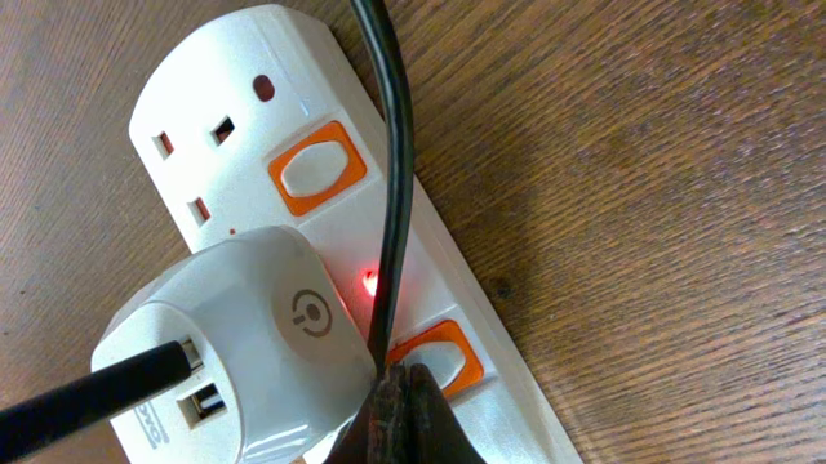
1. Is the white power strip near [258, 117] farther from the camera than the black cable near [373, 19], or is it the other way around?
white power strip
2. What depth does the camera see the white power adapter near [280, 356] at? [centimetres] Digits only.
7.9
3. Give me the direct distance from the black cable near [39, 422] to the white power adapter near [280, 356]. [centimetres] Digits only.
3.5
